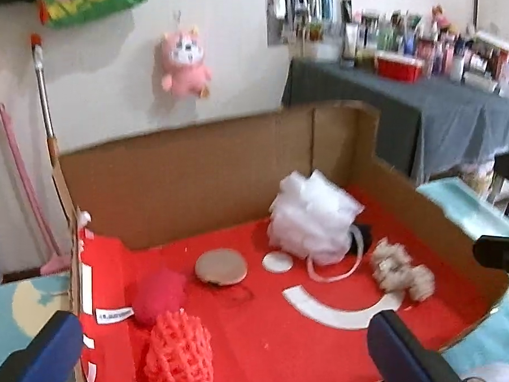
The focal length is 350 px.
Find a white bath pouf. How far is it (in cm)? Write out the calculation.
Position in the image: (311, 218)
Endpoints: (274, 200), (354, 233)
Apparent size = sqrt((354 - 274)^2 + (233 - 200)^2) = 87 px
Physical size ≈ 9.5 cm
Distance = focal length * physical size / apparent size = 350 * 9.5 / 87 = 38.2 cm
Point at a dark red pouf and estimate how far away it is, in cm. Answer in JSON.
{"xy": [159, 295], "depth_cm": 30.3}
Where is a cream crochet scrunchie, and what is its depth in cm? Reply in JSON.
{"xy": [399, 272], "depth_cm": 32.1}
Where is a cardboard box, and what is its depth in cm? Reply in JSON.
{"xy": [223, 167], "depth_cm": 38.0}
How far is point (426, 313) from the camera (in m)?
0.29
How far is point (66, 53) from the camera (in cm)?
98.8
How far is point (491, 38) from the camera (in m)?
1.18
